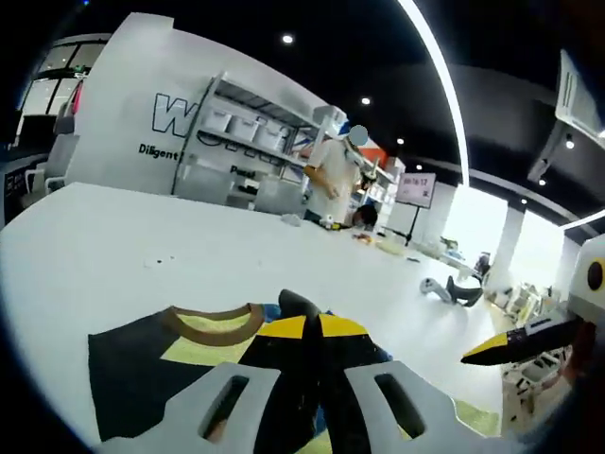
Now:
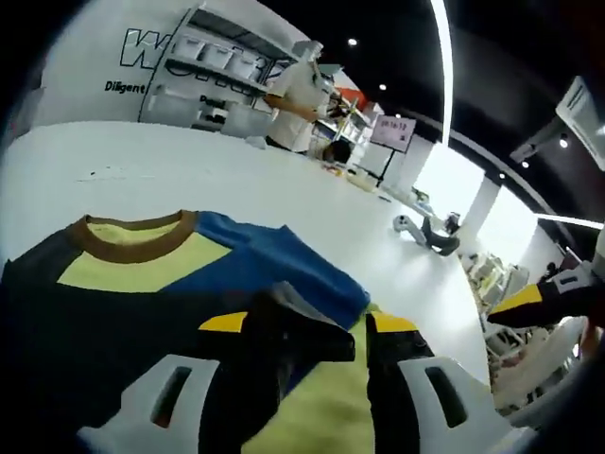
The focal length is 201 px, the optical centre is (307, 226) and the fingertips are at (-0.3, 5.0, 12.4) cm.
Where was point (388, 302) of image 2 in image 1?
[414, 359]
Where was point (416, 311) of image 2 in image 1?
[438, 364]
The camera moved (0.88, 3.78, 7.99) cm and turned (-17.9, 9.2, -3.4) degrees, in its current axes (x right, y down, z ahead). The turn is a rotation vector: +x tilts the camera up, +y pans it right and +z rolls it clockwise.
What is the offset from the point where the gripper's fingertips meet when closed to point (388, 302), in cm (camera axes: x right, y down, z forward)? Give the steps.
Match in image 1: (414, 359)
Lens distortion: too large to triangulate
Depth ≈ 22.5 cm
Right of the camera ≈ 10.1 cm
Down from the camera ≈ 9.5 cm
From the fingertips = (right, down, depth) - fingertips = (10.1, 9.5, 22.5) - (-0.3, 5.0, 12.4) = (10.4, 4.5, 10.1) cm
Between the fingers? no
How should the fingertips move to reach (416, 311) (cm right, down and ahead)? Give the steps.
Match in image 1: (438, 364)
Lens distortion: too large to triangulate
Depth ≈ 22.9 cm
Right of the camera ≈ 15.0 cm
Down from the camera ≈ 11.7 cm
From the fingertips = (right, down, depth) - fingertips = (15.0, 11.7, 22.9) - (-0.3, 5.0, 12.4) = (15.3, 6.7, 10.5) cm
Between the fingers? no
